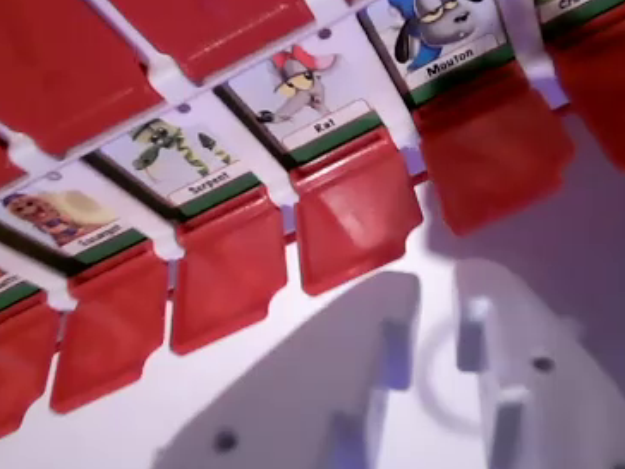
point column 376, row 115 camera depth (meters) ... 0.134
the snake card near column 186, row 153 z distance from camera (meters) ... 0.135
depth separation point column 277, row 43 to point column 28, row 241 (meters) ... 0.044
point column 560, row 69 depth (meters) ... 0.118
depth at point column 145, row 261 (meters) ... 0.149
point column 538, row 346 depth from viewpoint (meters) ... 0.076
